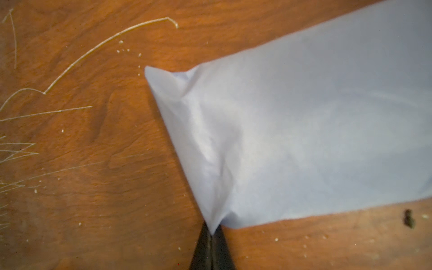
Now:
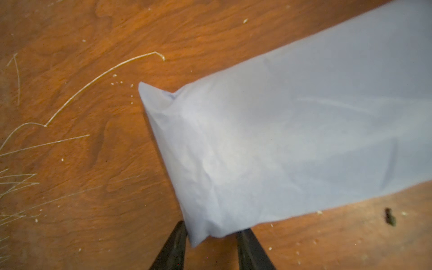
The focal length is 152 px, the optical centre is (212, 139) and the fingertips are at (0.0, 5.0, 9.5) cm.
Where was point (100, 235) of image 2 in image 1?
[100, 211]
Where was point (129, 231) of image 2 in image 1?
[130, 210]
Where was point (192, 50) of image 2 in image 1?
[210, 18]
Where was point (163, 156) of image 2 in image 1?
[173, 138]
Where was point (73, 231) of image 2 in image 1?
[73, 205]
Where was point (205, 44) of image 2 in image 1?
[226, 12]
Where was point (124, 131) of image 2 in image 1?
[130, 105]
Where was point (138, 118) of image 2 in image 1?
[145, 92]
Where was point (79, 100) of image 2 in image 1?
[81, 67]
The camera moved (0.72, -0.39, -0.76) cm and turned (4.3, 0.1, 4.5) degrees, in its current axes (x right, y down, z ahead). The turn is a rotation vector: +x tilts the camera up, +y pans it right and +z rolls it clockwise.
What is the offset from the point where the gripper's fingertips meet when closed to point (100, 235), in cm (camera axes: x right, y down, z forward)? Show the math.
In image 1: (100, 211)
Lens distortion: small
Corrected for the turn = (100, 211) rotated by (-4.3, -0.1, -4.5) degrees = (102, 235)
Disparity in x = 102 − 100 = 2 px, too small to triangulate
Estimated depth ≈ 12.0 cm
Right of the camera ≈ -8.9 cm
Down from the camera ≈ 7.2 cm
Offset = (right, down, depth) − fingertips = (-8.9, 7.2, 12.0) − (0.0, 5.0, 9.5) = (-8.9, 2.2, 2.5) cm
Would the fingertips close on that exact spot? no
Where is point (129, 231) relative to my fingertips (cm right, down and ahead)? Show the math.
In image 1: (130, 210)
Lens distortion: small
Corrected for the turn = (130, 210) rotated by (-4.3, -0.1, -4.5) degrees = (133, 231)
Disparity in x = 133 − 129 = 4 px, too small to triangulate
Estimated depth ≈ 11.5 cm
Right of the camera ≈ -6.4 cm
Down from the camera ≈ 6.6 cm
Offset = (right, down, depth) − fingertips = (-6.4, 6.6, 11.5) − (0.0, 5.0, 9.5) = (-6.4, 1.6, 2.0) cm
Would the fingertips close on that exact spot? no
